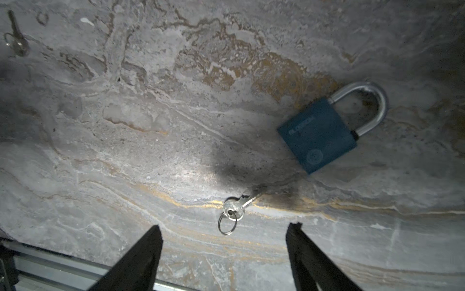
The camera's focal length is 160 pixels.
**Question:** Listing the blue padlock at [318, 136] and the small key at [235, 208] by position from left to right, someone accidentally reversed the order. Which ended up first, the blue padlock at [318, 136] or the small key at [235, 208]?
**Answer:** the blue padlock

**Question:** If this camera image were flipped horizontally once, which side of the blue padlock at [318, 136] would the small key at [235, 208] be on: left or right?
**Answer:** right

**Question:** In a NumPy image array indexed as img[row, col] with row 0 at the top, is the row index of the small key at [235, 208] smaller than that of the blue padlock at [318, 136]?
**Answer:** no

**Question:** Compared with the small key at [235, 208], does the blue padlock at [318, 136] have more room between it and the photo's top edge?
**Answer:** no

